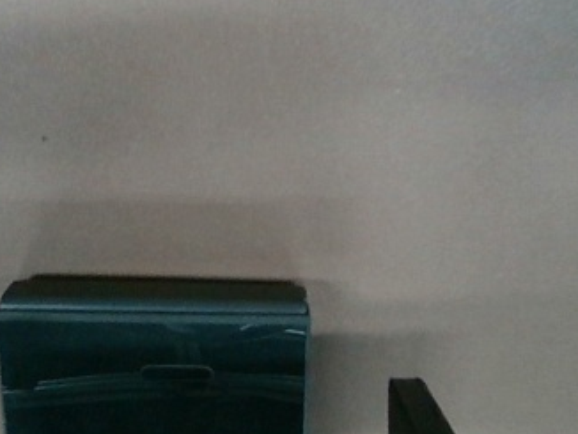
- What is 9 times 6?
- 54
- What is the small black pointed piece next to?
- a dark, glossy boxy object
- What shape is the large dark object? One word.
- rectangular
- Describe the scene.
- A plain greyish-beige surface fills most of the view, with soft shadows across it. A dark teal, shiny, box-like object with a small slot-shaped mark is at the lower left. A small black pointed piece, possibly part of the gripper, pokes in from the bottom edge to the right.
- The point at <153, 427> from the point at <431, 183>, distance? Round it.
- About 8 cm apart.
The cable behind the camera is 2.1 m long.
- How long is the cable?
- 2.1 m
